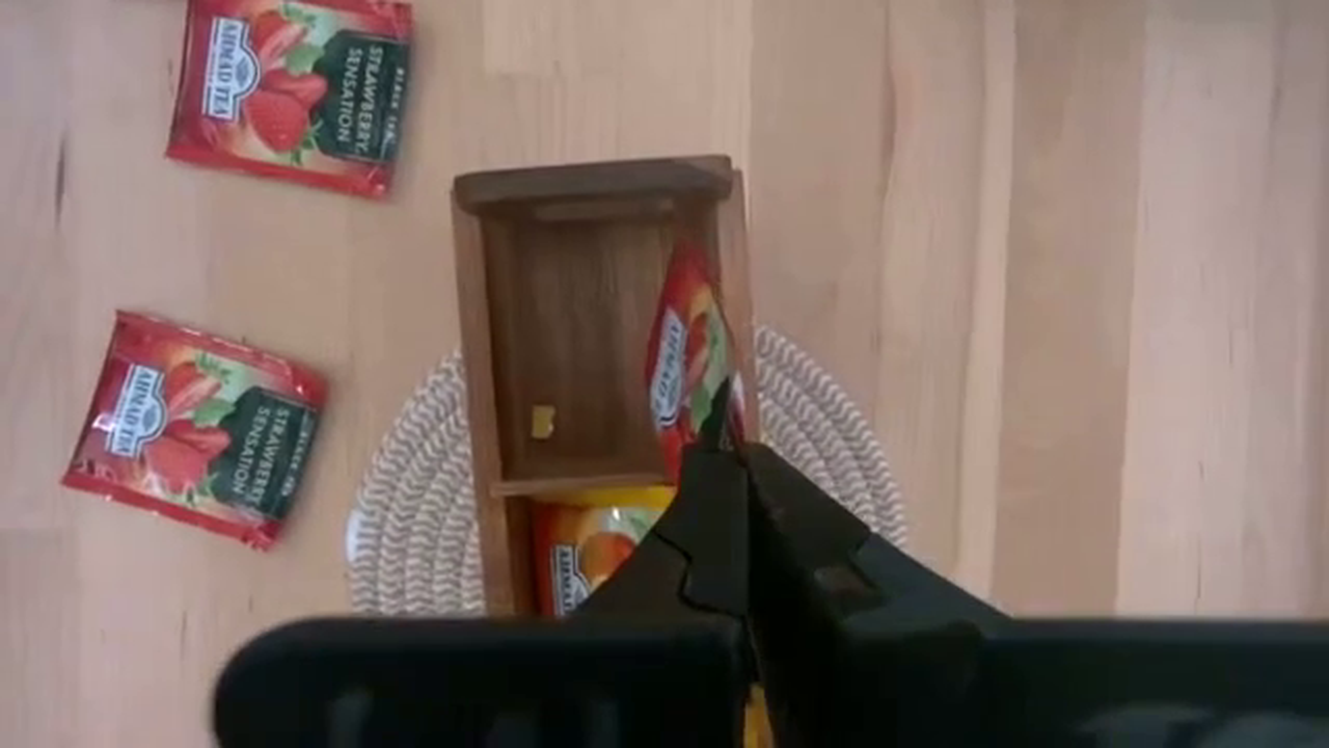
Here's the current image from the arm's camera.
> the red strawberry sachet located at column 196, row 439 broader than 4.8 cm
Yes
